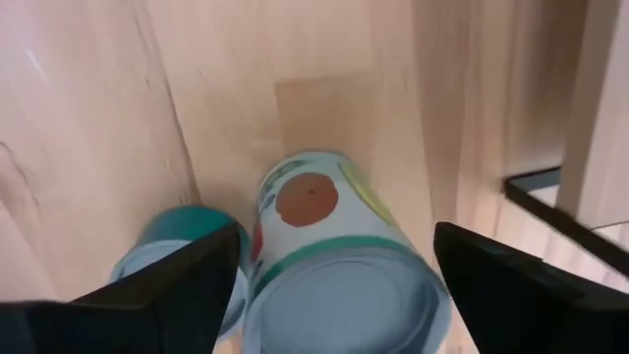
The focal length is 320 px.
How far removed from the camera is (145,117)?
0.146 meters

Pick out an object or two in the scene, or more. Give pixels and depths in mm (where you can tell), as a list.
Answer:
- tall white-and-green can [339, 275]
- low teal tuna can [185, 224]: 148 mm

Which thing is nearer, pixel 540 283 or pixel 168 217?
pixel 540 283

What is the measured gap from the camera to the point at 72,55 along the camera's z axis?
0.133 m

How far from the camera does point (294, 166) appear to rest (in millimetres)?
145

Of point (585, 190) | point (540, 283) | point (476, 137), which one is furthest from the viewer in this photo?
point (476, 137)

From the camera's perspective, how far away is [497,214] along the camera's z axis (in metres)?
0.191

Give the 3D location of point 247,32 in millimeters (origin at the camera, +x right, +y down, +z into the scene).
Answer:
(-28, -63, 137)

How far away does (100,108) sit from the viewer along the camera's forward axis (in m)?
0.142

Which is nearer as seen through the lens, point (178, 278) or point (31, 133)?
point (178, 278)

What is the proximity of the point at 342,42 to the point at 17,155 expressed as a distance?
15.8 centimetres

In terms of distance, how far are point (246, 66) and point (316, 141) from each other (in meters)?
0.048

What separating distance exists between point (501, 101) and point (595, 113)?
1.72 inches

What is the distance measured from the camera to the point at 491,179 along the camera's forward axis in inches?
7.13

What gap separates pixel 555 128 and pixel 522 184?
35 mm

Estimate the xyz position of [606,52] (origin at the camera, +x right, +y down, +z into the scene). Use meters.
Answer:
(0.108, -0.046, 0.116)

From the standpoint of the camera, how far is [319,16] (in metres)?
0.138

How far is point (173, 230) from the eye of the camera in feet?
0.469
